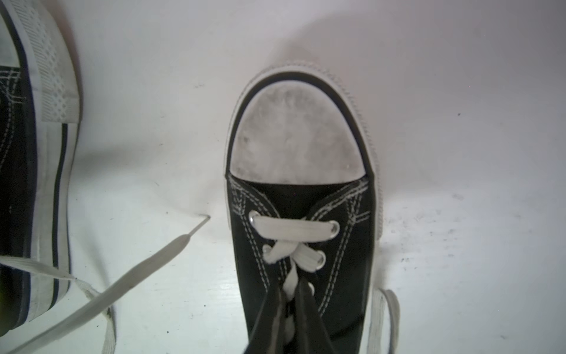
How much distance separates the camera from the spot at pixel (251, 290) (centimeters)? The camera is 10.3 cm from the spot at pixel (251, 290).
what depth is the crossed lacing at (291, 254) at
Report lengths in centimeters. I'd estimate 9.1 cm.
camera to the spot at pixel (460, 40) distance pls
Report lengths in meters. 0.120 m.
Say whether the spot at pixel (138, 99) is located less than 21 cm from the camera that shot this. Yep
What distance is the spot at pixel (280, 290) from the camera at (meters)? The camera is 0.083 m from the spot at pixel (280, 290).
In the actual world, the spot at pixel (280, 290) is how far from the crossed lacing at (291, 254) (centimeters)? It comes to 1.4 cm.
